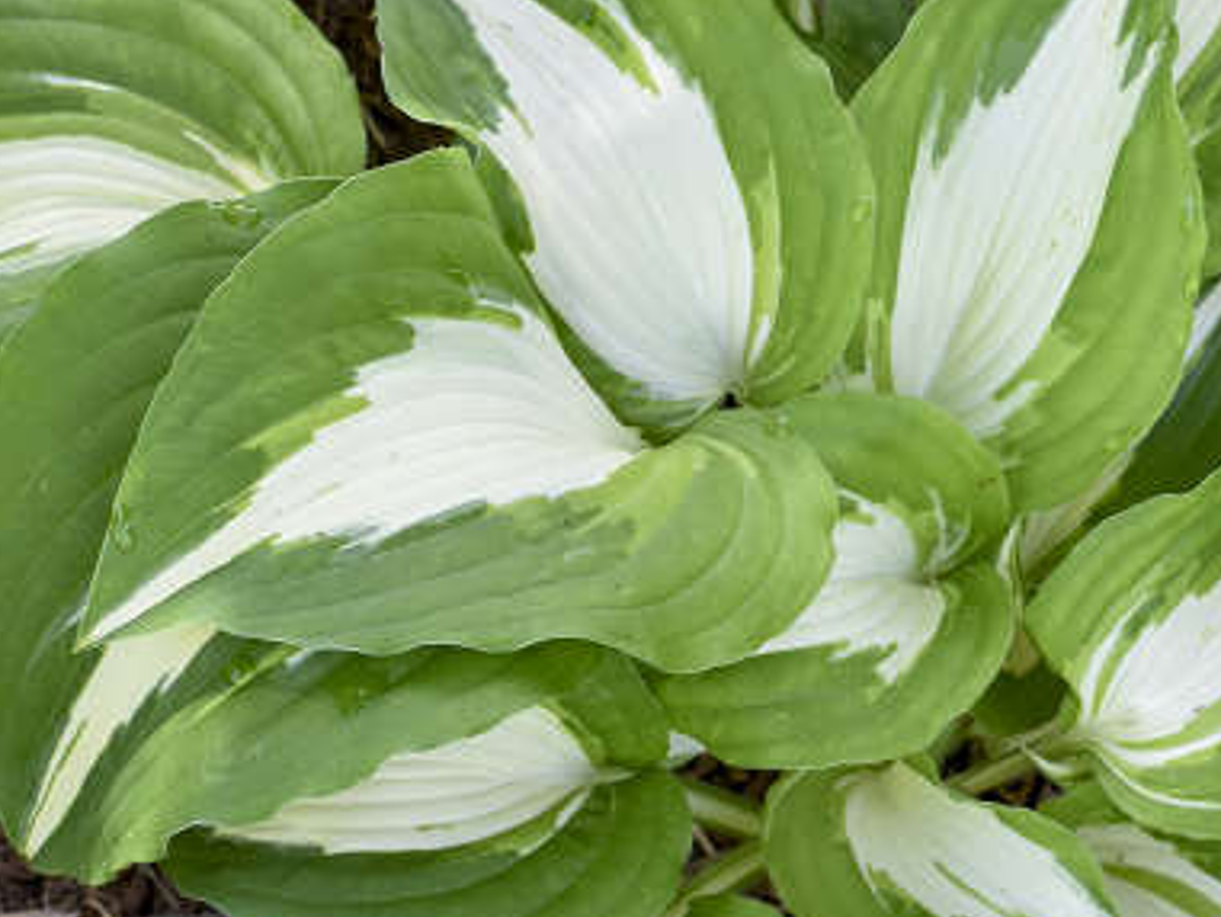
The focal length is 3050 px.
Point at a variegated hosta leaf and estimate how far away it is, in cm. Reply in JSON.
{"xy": [440, 460], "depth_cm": 65.0}
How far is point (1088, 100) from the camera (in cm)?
67.5
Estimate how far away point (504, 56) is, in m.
0.685
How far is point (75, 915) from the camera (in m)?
0.818
